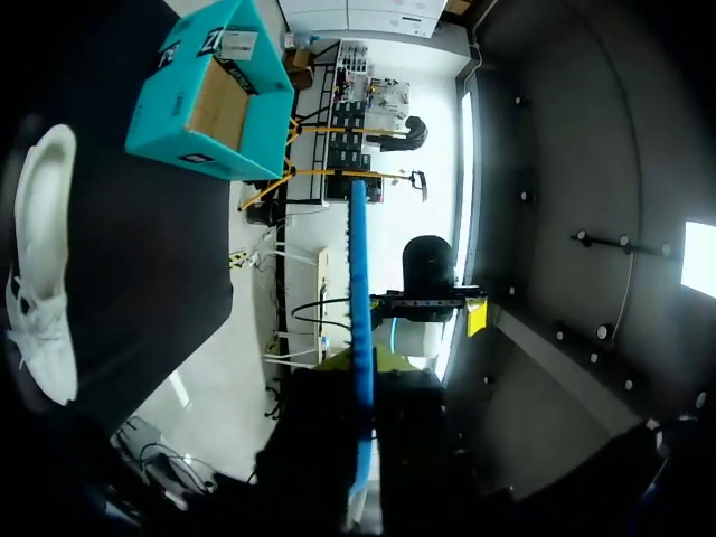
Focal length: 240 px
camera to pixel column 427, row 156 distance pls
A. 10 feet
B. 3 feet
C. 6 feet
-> A
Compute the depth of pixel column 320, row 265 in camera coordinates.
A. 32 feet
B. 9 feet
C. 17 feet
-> B
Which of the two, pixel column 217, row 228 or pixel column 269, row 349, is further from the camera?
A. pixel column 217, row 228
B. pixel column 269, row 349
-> B
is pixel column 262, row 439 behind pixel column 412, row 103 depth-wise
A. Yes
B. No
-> B
